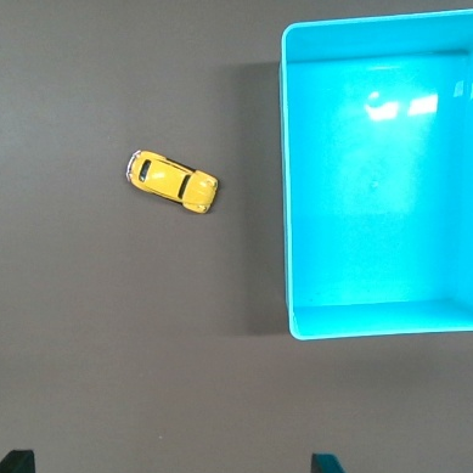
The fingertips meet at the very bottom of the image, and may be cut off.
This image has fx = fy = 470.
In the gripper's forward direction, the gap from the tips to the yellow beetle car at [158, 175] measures 41.2 centimetres.
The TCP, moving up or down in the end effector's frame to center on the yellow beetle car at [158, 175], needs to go 15.2 centimetres up.
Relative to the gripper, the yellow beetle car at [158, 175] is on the left.
